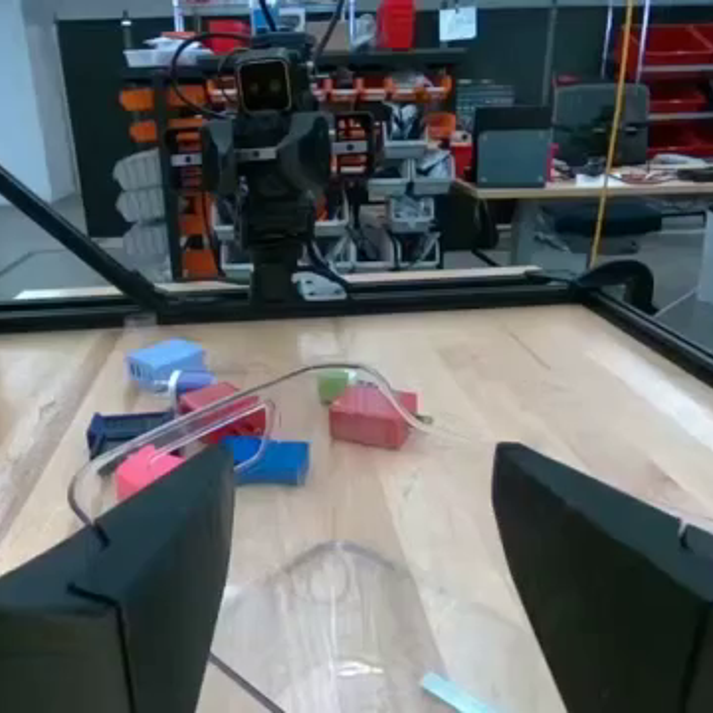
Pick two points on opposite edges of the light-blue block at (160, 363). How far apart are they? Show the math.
True span ~ 7.2 cm
Endpoints: (129, 374), (202, 349)
Apparent span = sqrt((202 - 129)**2 + (374 - 349)**2) = 77 px
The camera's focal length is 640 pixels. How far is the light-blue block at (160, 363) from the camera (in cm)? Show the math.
Distance from the camera = focal length * true span / apparent span = 640 * 7.2 / 77 = 59.8 cm
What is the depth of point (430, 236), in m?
2.349
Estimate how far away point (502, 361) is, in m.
0.598
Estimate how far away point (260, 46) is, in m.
0.584
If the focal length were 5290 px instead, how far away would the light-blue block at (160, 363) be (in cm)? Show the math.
Distance from the camera = focal length * true span / apparent span = 5290 * 7.2 / 77 = 494.6 cm
